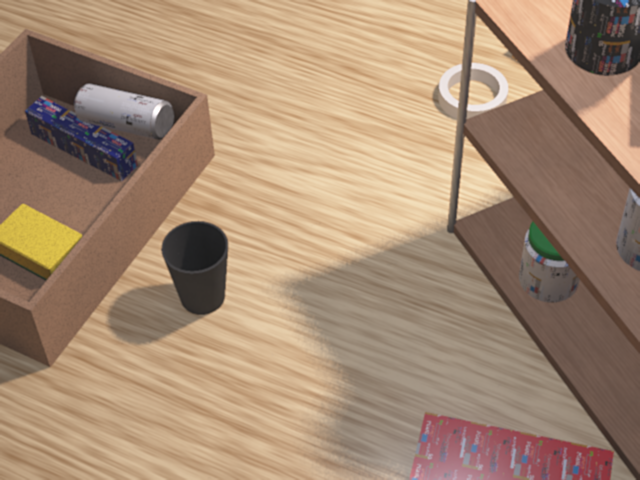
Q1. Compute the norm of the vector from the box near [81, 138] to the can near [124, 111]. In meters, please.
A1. 0.09 m

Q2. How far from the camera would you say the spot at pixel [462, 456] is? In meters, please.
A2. 1.43 m

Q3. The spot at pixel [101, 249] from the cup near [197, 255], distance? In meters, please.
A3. 0.12 m

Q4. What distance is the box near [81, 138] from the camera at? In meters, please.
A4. 1.72 m

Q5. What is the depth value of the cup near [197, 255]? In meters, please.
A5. 1.59 m

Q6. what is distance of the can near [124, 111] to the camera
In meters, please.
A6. 1.67 m

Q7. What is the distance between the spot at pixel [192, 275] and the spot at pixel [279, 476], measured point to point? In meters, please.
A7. 0.26 m

